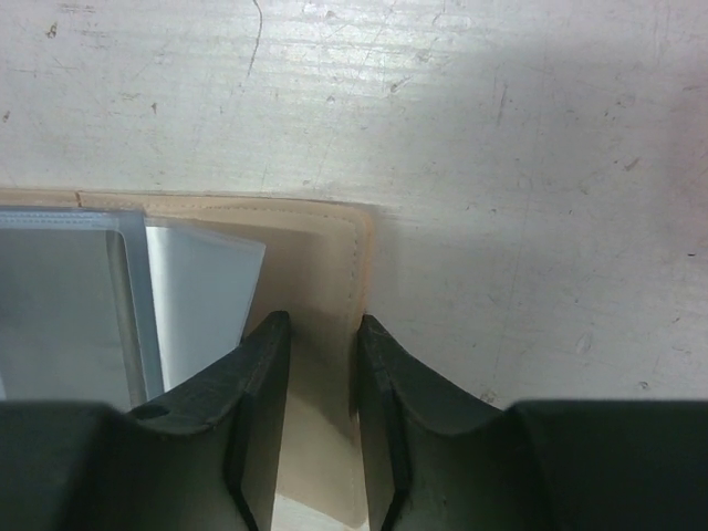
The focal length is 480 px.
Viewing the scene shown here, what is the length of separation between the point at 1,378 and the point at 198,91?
141 mm

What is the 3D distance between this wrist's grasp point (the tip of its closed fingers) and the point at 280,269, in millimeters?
21

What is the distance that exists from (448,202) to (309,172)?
0.134 feet

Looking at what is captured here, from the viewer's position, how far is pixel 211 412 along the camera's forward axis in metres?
0.072

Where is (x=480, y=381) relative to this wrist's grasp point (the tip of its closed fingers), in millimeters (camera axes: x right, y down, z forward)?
(50, 18, 2)

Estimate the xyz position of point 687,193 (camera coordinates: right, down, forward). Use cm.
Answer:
(8.4, -1.8, 12.5)

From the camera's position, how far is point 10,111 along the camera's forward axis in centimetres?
14.9

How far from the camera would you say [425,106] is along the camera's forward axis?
0.129 m

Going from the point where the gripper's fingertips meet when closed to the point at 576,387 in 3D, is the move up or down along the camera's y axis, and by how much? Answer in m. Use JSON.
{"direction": "down", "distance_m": 0.019}

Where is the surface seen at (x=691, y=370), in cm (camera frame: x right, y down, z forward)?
(9.5, 2.9, 13.9)

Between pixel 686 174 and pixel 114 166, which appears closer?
pixel 686 174

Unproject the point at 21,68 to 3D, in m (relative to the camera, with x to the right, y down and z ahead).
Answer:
(-0.105, -0.062, 0.144)

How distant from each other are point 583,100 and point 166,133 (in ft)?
0.381

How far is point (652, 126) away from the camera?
0.398 feet

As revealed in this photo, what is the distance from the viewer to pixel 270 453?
101mm

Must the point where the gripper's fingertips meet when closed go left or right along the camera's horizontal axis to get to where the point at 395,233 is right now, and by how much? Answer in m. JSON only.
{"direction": "right", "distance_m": 0.022}

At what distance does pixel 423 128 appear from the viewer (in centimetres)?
13.0

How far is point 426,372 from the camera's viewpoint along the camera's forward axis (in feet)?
0.315

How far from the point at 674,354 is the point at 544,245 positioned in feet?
0.159

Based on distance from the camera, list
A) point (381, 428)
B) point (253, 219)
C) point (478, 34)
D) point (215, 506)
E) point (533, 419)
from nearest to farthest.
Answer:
point (533, 419) → point (215, 506) → point (381, 428) → point (478, 34) → point (253, 219)

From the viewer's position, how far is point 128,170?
5.86 inches

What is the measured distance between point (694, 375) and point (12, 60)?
8.84 inches

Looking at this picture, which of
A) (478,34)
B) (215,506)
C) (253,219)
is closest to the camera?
(215,506)

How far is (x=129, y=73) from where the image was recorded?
139 mm

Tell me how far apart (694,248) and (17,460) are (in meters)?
0.149

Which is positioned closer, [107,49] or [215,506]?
[215,506]

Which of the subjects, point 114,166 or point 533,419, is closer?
point 533,419
